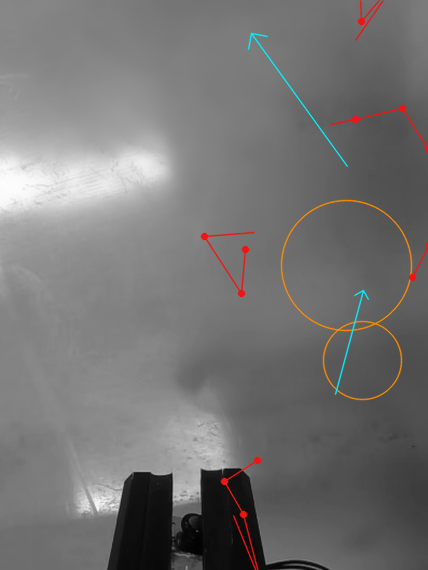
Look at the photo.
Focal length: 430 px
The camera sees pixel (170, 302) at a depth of thirteen centimetres.
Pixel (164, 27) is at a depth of ten centimetres.
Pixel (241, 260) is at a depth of twelve centimetres.
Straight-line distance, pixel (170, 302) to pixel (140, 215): three centimetres.
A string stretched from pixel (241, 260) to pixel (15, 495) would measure twelve centimetres.
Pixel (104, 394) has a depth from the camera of fourteen centimetres.
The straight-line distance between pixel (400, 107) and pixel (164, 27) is six centimetres.
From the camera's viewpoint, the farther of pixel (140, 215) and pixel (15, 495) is pixel (15, 495).
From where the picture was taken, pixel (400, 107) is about eleven centimetres away.
